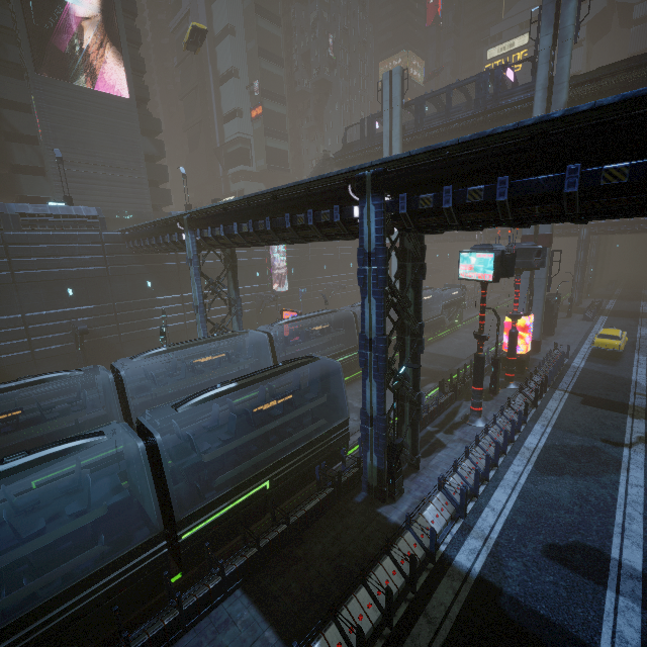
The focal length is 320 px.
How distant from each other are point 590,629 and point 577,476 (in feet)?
21.9

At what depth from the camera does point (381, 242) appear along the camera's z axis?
410 inches

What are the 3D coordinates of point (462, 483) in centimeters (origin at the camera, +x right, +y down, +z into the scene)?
(546, 630, 1271)

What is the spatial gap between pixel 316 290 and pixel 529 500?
122ft

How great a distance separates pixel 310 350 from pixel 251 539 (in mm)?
14288

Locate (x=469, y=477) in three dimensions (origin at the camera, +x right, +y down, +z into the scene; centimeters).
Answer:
(592, 624, 1310)

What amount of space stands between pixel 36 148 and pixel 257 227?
36.1m

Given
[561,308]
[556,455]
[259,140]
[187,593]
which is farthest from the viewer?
[259,140]

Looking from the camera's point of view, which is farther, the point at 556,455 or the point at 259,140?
the point at 259,140

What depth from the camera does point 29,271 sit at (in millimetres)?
24422

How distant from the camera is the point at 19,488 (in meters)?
12.1

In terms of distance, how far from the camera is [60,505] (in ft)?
29.1

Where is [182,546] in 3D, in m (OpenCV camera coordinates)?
(-4.26, 6.73, 9.77)

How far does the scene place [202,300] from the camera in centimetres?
2041

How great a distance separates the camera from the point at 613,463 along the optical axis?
14219 millimetres

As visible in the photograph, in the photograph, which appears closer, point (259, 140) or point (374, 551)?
point (374, 551)

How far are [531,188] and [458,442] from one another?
42.0 ft

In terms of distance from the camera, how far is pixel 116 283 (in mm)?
28719

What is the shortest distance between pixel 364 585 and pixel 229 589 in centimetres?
392

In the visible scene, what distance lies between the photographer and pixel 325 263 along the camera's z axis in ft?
155

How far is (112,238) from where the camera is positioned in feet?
91.6

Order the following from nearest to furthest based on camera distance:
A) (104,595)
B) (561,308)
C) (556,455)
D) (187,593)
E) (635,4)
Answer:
(104,595)
(187,593)
(556,455)
(561,308)
(635,4)

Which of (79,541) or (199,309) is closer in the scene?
(79,541)
